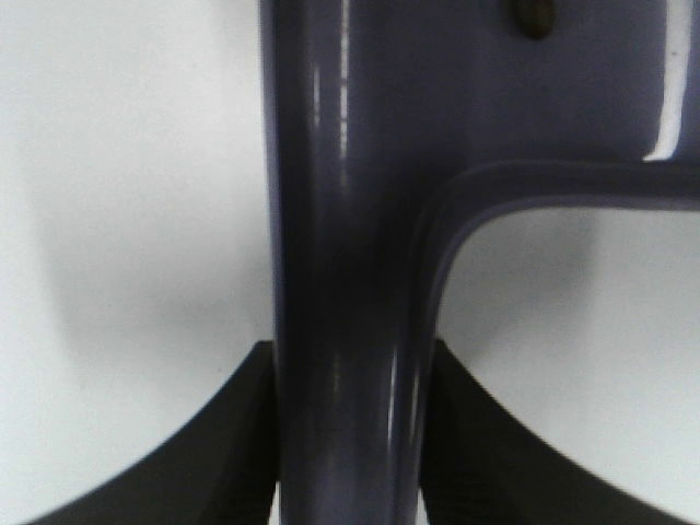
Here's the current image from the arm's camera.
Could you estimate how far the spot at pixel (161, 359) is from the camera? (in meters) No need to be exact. About 0.13 m from the camera.
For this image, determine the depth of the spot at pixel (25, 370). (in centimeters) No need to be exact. That's 13 cm.
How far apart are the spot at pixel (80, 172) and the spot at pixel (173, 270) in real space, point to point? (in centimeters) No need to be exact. My estimate is 3 cm.
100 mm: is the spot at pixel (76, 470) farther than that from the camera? Yes
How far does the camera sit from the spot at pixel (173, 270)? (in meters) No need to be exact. Looks like 0.12 m.
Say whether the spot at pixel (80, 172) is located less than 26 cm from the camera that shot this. Yes
